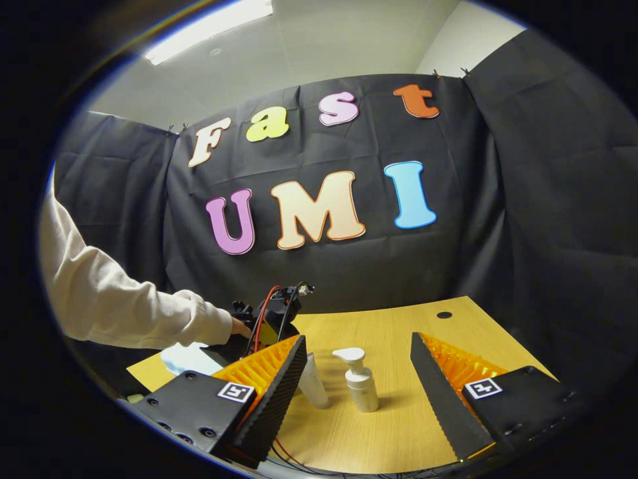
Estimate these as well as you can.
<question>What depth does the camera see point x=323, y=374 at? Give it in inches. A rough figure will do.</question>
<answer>18 inches</answer>
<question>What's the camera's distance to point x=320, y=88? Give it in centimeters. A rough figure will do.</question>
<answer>88 centimeters</answer>
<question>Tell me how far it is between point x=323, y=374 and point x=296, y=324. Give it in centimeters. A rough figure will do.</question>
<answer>38 centimeters</answer>
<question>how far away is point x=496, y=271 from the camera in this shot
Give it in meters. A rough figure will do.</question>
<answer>0.68 meters</answer>
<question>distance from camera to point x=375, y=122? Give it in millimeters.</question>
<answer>811 millimeters</answer>
